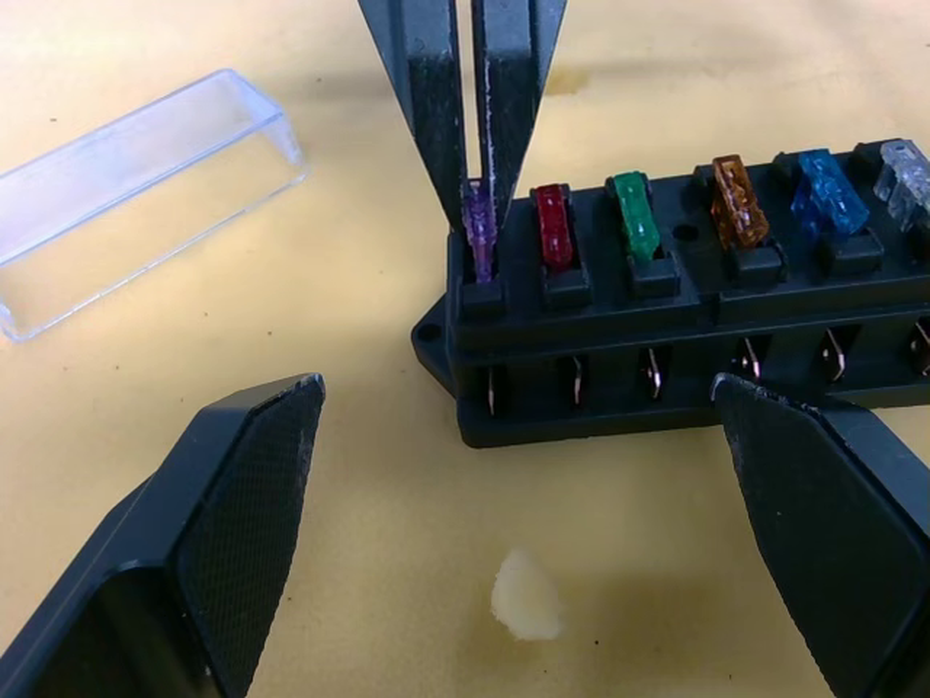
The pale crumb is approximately fourteen millimetres in width.
